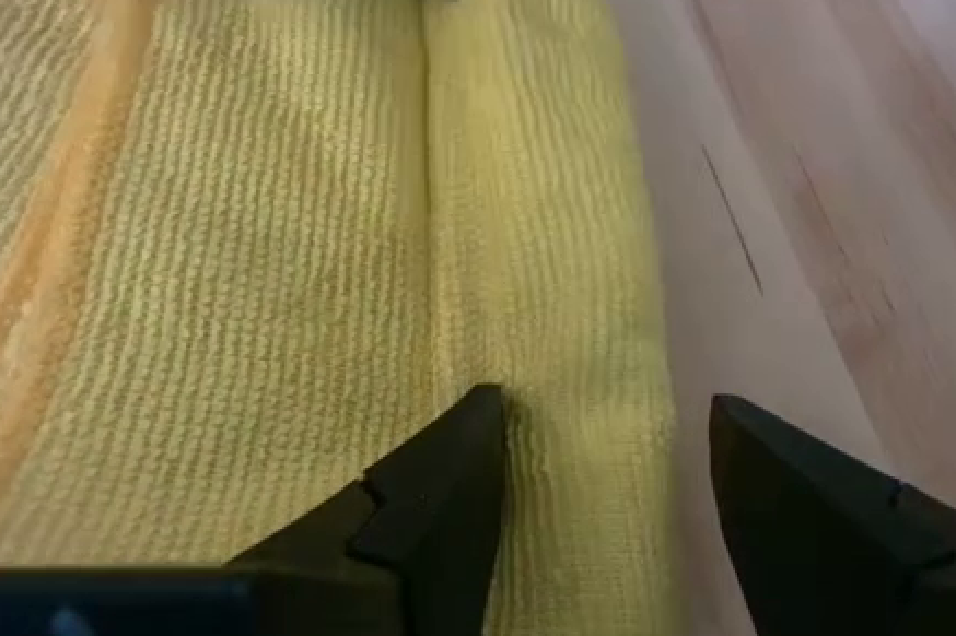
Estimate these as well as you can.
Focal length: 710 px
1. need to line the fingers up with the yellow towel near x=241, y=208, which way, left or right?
left
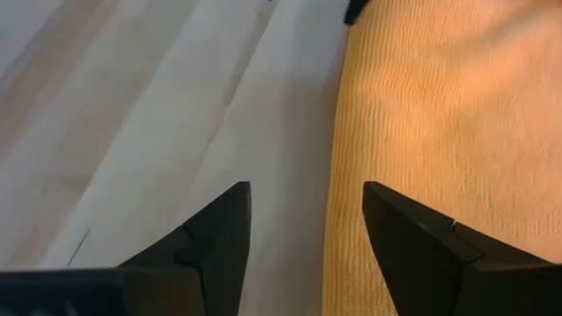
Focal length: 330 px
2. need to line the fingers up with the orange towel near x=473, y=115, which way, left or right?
right
